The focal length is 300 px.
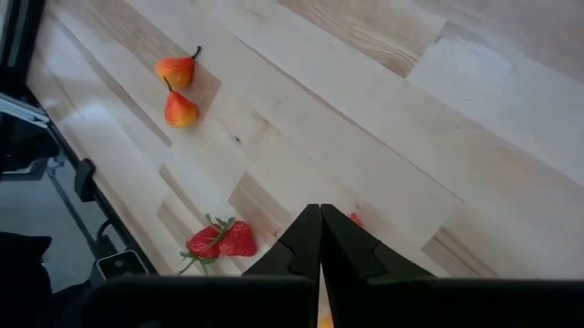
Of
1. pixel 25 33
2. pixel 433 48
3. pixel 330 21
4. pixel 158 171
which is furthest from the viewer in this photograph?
pixel 25 33

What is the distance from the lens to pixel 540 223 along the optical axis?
0.562 feet

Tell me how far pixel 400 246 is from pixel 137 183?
1.019 feet

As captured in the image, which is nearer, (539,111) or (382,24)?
(539,111)

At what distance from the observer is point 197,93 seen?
30.7 cm

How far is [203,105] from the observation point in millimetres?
303

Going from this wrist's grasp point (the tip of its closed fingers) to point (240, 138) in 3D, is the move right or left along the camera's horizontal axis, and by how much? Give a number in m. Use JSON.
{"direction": "left", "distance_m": 0.060}

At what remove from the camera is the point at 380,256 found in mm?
66

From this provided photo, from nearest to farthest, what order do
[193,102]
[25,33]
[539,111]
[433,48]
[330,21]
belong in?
1. [539,111]
2. [433,48]
3. [330,21]
4. [193,102]
5. [25,33]

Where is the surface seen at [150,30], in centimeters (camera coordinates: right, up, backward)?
(-16.5, 15.7, -34.2)

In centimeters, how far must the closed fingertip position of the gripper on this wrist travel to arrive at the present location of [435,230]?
12.7

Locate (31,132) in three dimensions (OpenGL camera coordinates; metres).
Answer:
(-0.453, 0.058, -0.512)

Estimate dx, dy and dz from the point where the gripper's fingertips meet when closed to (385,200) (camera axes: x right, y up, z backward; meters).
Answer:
(0.057, -0.007, -0.106)

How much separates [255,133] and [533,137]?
20.2 centimetres

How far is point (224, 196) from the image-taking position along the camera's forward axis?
29.3 centimetres

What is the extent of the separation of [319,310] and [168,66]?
0.27 m

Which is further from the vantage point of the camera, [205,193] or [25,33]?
[25,33]

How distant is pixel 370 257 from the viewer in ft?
0.22

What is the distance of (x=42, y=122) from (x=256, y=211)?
441mm

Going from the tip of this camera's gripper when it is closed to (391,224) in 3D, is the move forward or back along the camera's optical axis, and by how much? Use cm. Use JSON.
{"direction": "forward", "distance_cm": 10.4}

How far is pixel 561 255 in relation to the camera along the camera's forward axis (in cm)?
16.7

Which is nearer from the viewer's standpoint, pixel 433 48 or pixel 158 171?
pixel 433 48

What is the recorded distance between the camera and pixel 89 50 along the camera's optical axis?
1.344 ft

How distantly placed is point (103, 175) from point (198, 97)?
0.668 feet

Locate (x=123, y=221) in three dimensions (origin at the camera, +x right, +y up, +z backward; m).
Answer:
(-0.218, -0.073, -0.382)

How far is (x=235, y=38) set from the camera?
27.9 centimetres

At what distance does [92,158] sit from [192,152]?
0.663 ft
